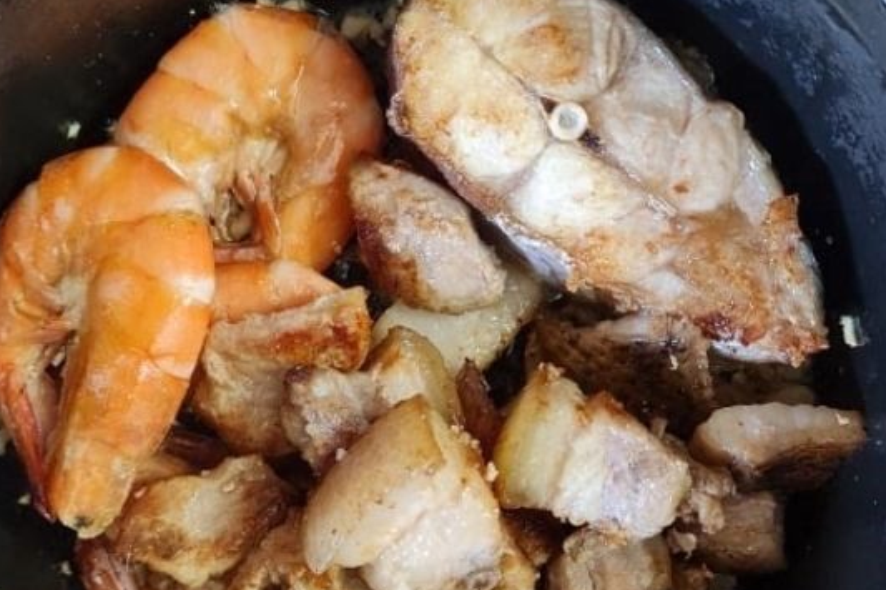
Please determine how far apart the shrimp tail near <30, 431> and the orange shrimp near <103, 316> are. Answer: 3.3cm
I want to know how far the shrimp tail near <30, 431> is from the camera. Answer: 46.1cm
For my lab report, what is the width of the shrimp tail near <30, 431>? Answer: 0.9cm
